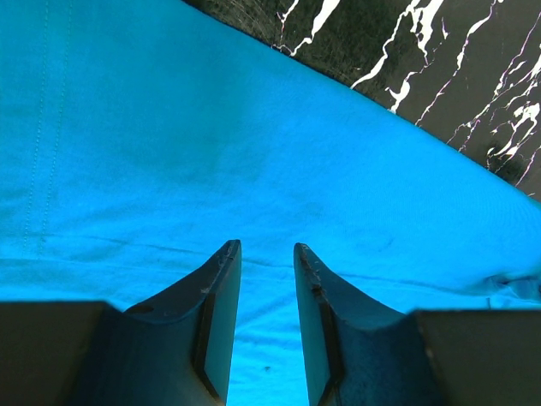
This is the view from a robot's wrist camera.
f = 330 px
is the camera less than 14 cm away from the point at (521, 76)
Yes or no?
no
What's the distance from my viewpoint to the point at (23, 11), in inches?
5
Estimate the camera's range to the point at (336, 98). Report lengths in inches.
7
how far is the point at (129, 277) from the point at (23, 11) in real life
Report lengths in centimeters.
14
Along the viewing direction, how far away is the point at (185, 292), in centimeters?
9
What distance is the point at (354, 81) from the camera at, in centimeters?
18
